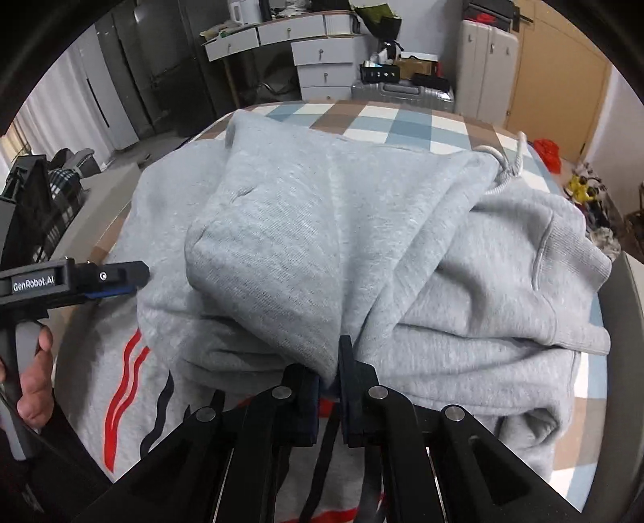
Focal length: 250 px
Q: Compare point (171, 134) with point (246, 393): which one is closer to the camera?
A: The nearer one is point (246, 393).
Q: From this vantage point, how far off is point (418, 394), in millimetres? No need to be exact.
A: Maybe 121 millimetres.
Q: Distance from camera to point (322, 163) minus distance to point (196, 392): what is it, in millimetres? No need to be exact.
A: Point (322, 163) is farther by 37 millimetres.
Q: For this image, determine the depth of point (451, 301). (in millimetres) No need to be exact.
A: About 140 millimetres.
